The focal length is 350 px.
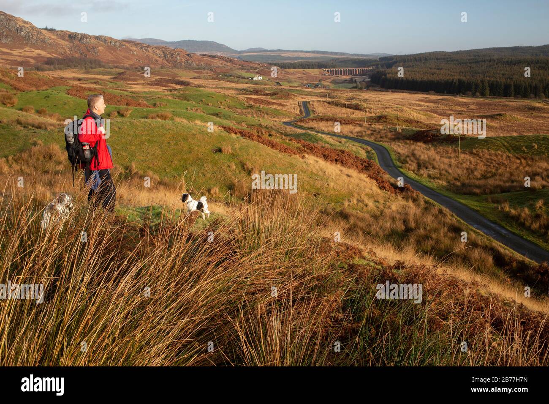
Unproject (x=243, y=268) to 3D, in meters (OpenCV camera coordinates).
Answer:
(-0.36, 0.77, 4.09)

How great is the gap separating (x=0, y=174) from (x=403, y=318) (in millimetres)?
13744

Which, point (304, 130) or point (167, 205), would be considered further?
point (304, 130)

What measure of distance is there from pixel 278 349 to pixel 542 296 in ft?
35.5

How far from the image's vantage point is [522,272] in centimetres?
1234

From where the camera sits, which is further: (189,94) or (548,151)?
(189,94)

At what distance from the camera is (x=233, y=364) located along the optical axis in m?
3.06

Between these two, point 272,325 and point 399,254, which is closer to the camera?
point 272,325

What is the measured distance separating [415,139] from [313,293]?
46507mm

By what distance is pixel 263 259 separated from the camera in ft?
14.3

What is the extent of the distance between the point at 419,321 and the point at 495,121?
77.1 metres

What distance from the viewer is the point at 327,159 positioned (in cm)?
2530

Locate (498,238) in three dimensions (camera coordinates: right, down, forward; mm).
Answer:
(9963, 1646, 15664)

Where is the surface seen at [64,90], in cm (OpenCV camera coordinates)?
(-1933, -1030, 3241)

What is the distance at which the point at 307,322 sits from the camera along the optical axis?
3535 mm

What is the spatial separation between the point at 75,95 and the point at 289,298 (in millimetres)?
34506

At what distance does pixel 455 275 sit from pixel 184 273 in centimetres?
678

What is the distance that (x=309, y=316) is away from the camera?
385 centimetres

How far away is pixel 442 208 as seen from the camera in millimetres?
19547

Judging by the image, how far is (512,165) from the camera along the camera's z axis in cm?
3177

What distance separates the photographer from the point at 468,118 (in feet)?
234
